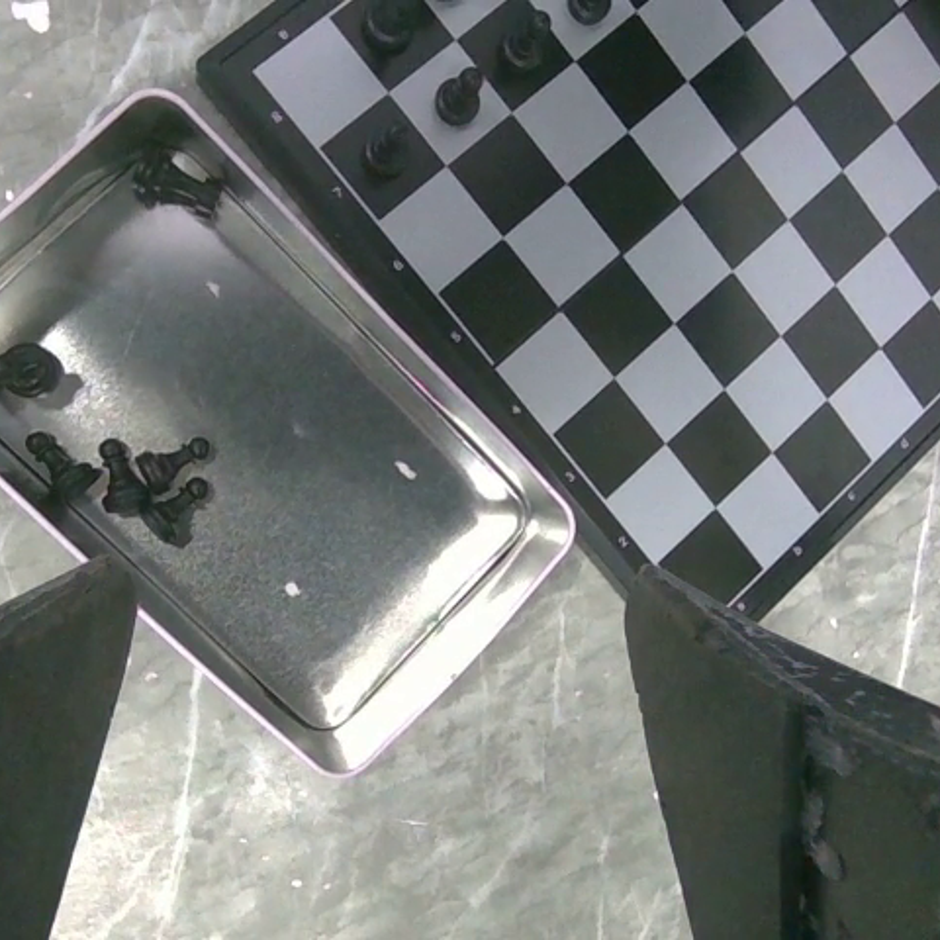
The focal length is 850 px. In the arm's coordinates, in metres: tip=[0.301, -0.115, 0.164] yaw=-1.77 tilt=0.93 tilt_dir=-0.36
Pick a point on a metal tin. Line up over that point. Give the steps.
Metal tin: pixel (380, 527)
Spot straight below the gripper: (304, 532)
Gap right in the image ≈ 0.028 m
Gap up in the image ≈ 0.002 m
Image right, in the arm's axes = (cos(yaw), sin(yaw)) = (cos(-1.77), sin(-1.77)) = (-0.198, -0.980)
Image up, in the arm's axes = (-sin(yaw), cos(yaw)) = (0.980, -0.198)
Move = gap right × image right + gap up × image up = 0.028 × (-0.198, -0.980) + 0.002 × (0.980, -0.198) = (-0.004, -0.028) m
Goal = tip + move = (0.301, -0.115) + (-0.004, -0.028) = (0.297, -0.143) m
Length of the move = √((-0.004)² + (-0.028)²) = 0.028 m
Lined up before the move (within 0.02 m)? 0.028 ≥ 0.02, so no
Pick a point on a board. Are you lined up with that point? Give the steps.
Board: pixel (756, 224)
Spot straight below the gripper: (304, 532)
Gap right in the image ≈ 0.168 m
Gap up in the image ≈ 0.118 m
Image right, in the arm's axes = (cos(yaw), sin(yaw)) = (cos(-1.77), sin(-1.77)) = (-0.198, -0.980)
Image up, in the arm's axes = (-sin(yaw), cos(yaw)) = (0.980, -0.198)
Move = gap right × image right + gap up × image up = 0.168 × (-0.198, -0.980) + 0.118 × (0.980, -0.198) = (0.082, -0.188) m
Goal = tip + move = (0.301, -0.115) + (0.082, -0.188) = (0.383, -0.303) m
Length of the move = √(0.082² + (-0.188)²) = 0.205 m
Lined up (within 0.02 m)? 0.205 ≥ 0.02, so no
